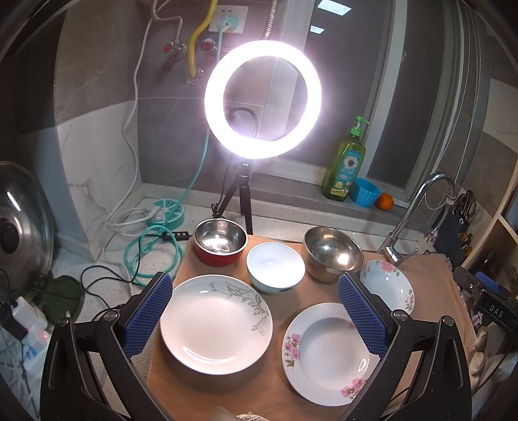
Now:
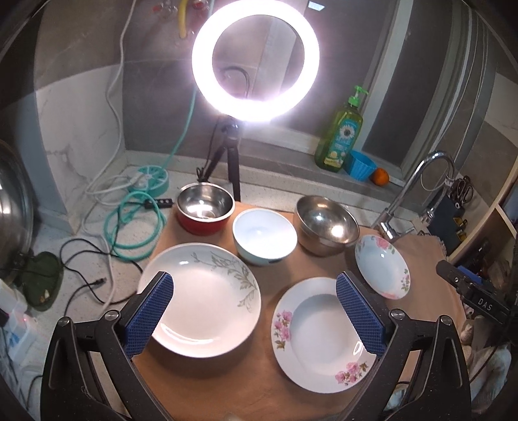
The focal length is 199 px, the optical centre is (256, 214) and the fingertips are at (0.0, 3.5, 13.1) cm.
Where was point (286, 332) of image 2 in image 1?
[295, 352]
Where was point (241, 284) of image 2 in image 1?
[254, 311]
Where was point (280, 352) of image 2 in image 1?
[290, 370]
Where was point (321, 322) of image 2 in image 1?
[329, 342]
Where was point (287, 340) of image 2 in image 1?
[297, 359]
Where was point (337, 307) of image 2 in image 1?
[343, 327]
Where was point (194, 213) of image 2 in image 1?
[210, 246]
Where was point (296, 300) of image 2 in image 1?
[305, 324]
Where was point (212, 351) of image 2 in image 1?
[227, 369]
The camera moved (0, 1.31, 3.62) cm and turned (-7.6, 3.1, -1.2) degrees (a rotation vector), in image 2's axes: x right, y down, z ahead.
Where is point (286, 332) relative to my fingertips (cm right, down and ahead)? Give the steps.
Same point in image 1: (295, 352)
Lens distortion: too large to triangulate
Estimated depth ≈ 24.4 cm
Right of the camera ≈ 4.3 cm
Down from the camera ≈ 16.8 cm
From the fingertips = (right, down, depth) - fingertips = (4.3, 16.8, 24.4) - (0.0, 3.5, 13.1) = (4.3, 13.3, 11.3) cm
If I closed now, would that point be between the fingertips? no
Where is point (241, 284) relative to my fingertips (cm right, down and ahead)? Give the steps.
Same point in image 1: (254, 311)
Lens distortion: small
With the camera's turn undone = (254, 311) rotated by (7.6, -3.1, 1.2) degrees = (242, 280)
Disparity in y = 280 - 284 = -4 px, too small to triangulate
Estimated depth ≈ 29.6 cm
Right of the camera ≈ -2.3 cm
Down from the camera ≈ 11.0 cm
From the fingertips = (right, down, depth) - fingertips = (-2.3, 11.0, 29.6) - (0.0, 3.5, 13.1) = (-2.3, 7.5, 16.5) cm
If I closed now, would that point be between the fingertips? no
